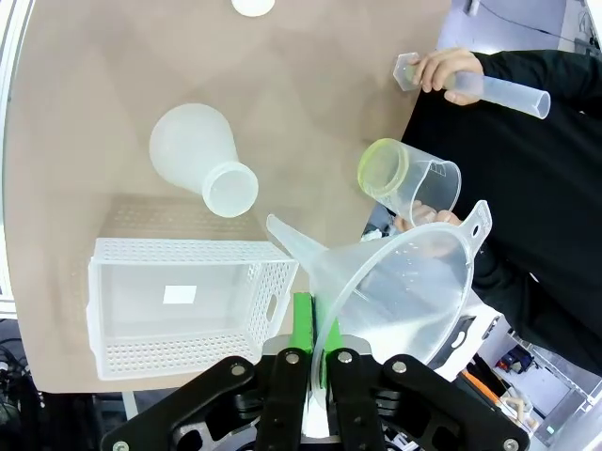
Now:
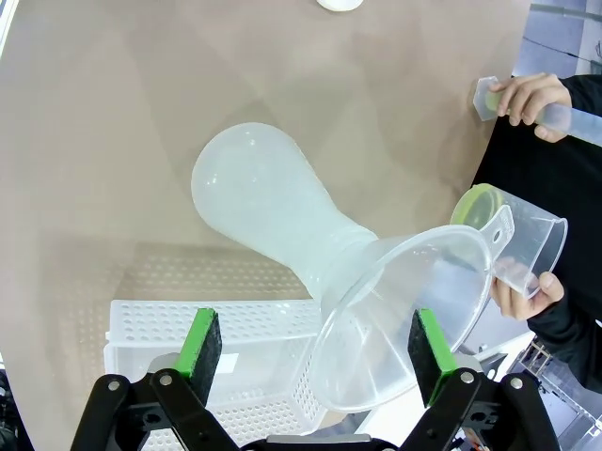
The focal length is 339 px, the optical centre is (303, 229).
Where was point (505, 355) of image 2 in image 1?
[473, 318]
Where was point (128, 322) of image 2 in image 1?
[107, 250]
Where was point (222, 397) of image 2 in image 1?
[186, 328]
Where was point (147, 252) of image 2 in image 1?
[121, 200]
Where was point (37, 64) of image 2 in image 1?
[41, 72]
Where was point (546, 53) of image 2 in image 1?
[525, 29]
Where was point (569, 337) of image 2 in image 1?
[495, 283]
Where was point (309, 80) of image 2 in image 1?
[235, 69]
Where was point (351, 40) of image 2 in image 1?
[268, 36]
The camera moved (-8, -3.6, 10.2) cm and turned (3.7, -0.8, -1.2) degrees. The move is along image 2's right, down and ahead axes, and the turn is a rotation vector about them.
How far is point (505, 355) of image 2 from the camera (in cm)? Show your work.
In image 1: (473, 318)
Lens distortion: too large to triangulate
Depth ≈ 112.0 cm
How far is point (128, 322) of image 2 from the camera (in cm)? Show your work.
In image 1: (107, 250)
Lens distortion: too large to triangulate
Depth ≈ 26.0 cm
